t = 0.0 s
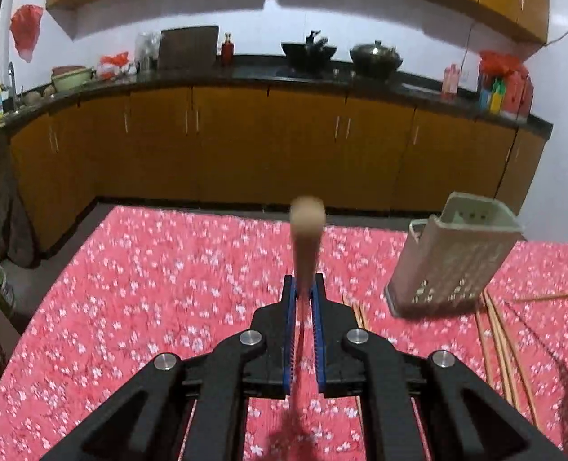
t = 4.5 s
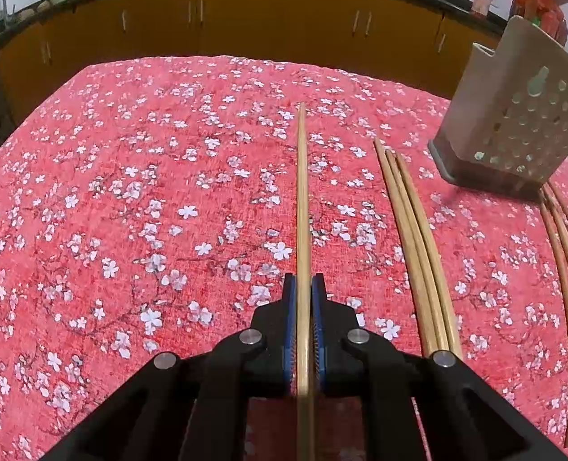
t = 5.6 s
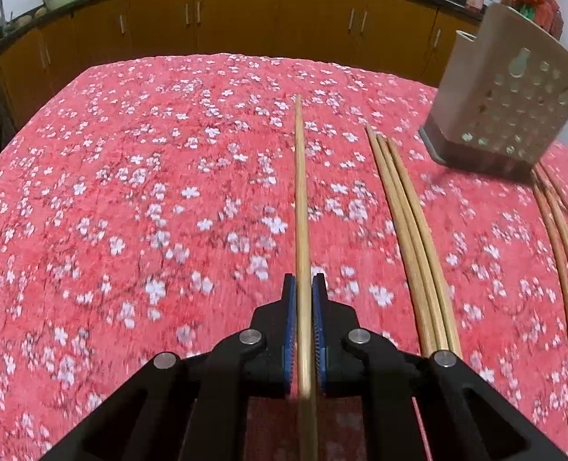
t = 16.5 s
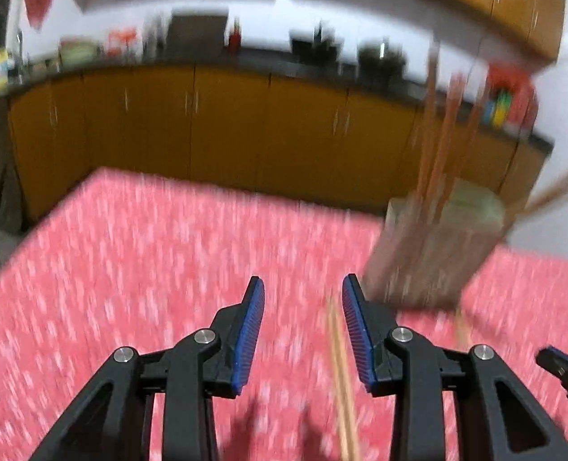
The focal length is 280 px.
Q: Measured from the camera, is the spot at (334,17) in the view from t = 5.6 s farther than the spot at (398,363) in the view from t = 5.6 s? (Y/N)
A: Y
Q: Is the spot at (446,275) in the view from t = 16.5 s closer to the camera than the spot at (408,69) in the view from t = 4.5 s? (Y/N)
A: Y
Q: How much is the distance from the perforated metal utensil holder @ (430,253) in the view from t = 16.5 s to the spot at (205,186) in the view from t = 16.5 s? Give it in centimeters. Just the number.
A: 144.8
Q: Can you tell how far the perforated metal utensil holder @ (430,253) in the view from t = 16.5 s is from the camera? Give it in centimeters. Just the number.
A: 24.1
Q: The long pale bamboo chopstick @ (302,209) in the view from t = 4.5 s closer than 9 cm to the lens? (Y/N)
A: N
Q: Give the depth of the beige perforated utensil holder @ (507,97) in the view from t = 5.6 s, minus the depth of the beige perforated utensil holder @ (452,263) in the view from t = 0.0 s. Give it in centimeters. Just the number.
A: -11.6
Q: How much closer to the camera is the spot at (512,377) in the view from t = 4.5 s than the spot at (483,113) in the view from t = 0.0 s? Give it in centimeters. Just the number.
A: 109.5
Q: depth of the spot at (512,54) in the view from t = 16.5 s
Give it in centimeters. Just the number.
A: 128.8
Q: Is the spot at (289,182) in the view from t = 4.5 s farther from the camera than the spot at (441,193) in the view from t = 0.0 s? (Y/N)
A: N
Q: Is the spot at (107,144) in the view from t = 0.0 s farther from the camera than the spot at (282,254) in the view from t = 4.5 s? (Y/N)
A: Y
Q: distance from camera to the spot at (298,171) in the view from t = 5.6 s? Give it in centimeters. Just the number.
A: 17.5
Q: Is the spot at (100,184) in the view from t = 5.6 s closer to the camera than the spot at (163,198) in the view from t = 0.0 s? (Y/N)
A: Y
